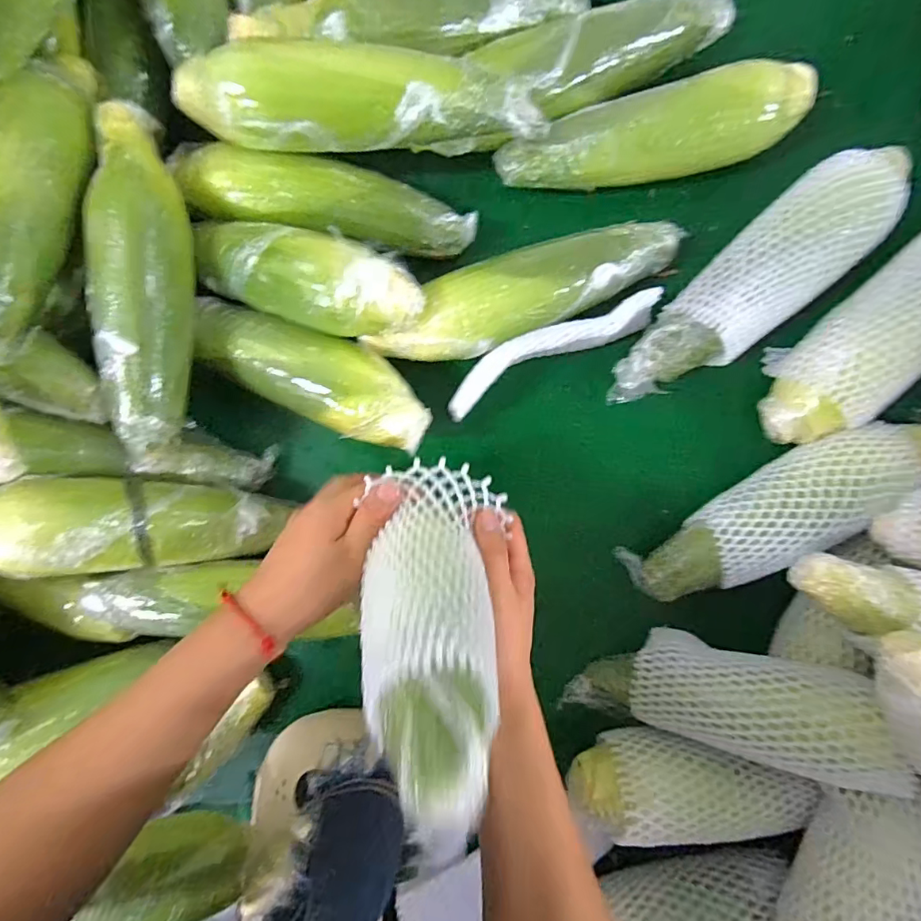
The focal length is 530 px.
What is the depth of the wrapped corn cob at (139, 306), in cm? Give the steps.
Edge pixels: (120, 100), (137, 467)
Physical span: about 25.8 cm
Span in the image = sqrt((137 - 120)^2 + (467 - 100)^2) = 367 px
Distance from the camera = focal length * physical span / span in the image = 530 * 25.8 / 367 = 37.3 cm
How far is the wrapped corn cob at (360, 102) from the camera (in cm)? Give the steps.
Edge pixels: (171, 97), (539, 109)
Physical span: about 25.9 cm
Span in the image = sqrt((539 - 171)^2 + (109 - 97)^2) = 368 px
Distance from the camera = focal length * physical span / span in the image = 530 * 25.9 / 368 = 37.3 cm
